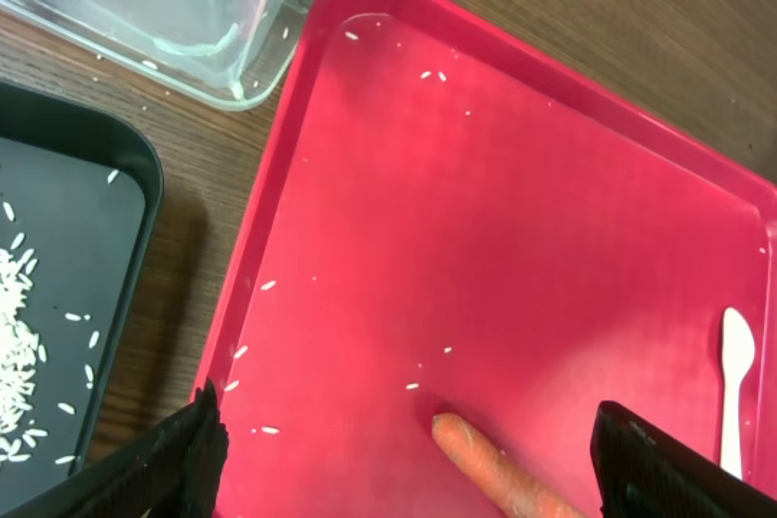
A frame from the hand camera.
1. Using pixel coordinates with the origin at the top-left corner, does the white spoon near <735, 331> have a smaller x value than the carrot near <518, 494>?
no
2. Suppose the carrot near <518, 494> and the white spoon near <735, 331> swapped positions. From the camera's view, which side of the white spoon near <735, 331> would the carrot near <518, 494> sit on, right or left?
right
